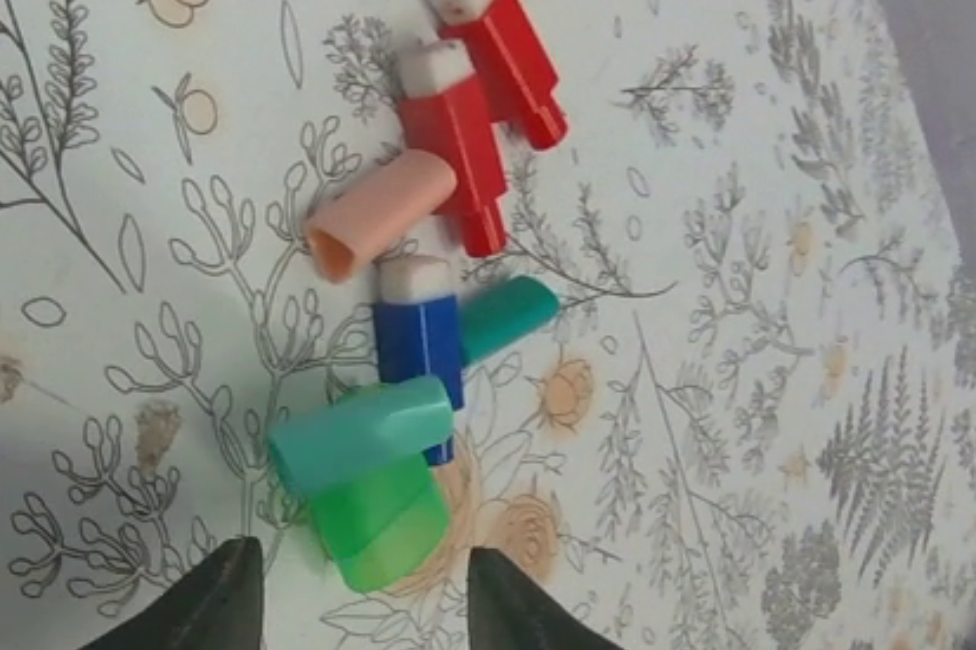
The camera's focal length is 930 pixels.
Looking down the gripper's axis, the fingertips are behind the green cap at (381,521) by 1.7 cm.
